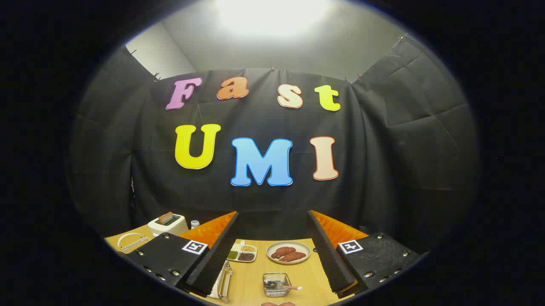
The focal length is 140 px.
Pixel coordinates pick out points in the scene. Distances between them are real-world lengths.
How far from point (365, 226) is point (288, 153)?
2.439 feet

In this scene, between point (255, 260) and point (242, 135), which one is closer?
point (255, 260)

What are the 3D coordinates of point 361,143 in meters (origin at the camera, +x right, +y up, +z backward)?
(0.550, 0.115, -0.773)

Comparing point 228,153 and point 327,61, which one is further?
point 327,61

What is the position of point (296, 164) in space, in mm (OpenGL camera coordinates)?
(110, -36, -761)

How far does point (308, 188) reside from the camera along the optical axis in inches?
29.69

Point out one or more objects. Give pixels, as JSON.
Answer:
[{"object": "small jar", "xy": [195, 223]}]

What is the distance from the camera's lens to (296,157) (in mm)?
766

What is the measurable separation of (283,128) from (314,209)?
0.569 metres

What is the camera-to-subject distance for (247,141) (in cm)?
74.0

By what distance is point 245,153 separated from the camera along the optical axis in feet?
2.401

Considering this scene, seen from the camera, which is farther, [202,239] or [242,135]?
[242,135]

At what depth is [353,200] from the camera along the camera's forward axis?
73.6 centimetres

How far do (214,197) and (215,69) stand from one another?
3.352 feet

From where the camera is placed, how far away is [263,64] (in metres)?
0.863

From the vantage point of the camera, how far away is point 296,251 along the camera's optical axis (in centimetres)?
49.7

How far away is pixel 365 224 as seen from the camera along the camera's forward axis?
66.2 centimetres

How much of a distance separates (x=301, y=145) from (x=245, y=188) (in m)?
0.413
